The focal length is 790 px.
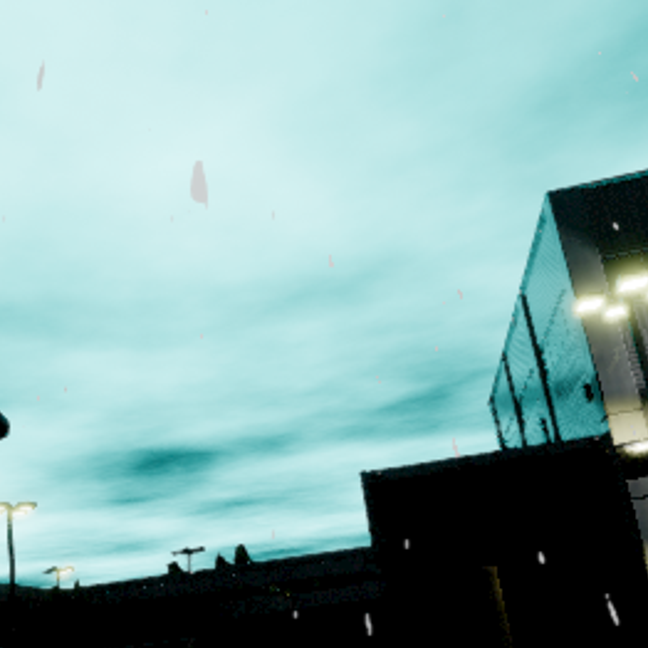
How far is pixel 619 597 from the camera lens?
31.5 feet

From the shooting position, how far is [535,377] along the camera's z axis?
1420 inches

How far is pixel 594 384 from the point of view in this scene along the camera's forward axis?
25.2m

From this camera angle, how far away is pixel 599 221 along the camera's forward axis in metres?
26.9

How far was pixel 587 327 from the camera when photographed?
2547 cm

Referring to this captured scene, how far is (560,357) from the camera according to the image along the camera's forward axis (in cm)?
3016

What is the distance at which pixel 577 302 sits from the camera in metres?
22.0

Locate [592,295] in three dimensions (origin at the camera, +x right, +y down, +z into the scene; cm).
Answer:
(674, -53, 2193)

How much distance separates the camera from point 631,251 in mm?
26448

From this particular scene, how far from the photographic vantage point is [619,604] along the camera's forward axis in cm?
965

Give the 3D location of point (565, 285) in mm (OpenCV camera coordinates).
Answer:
(7437, -972, 26912)
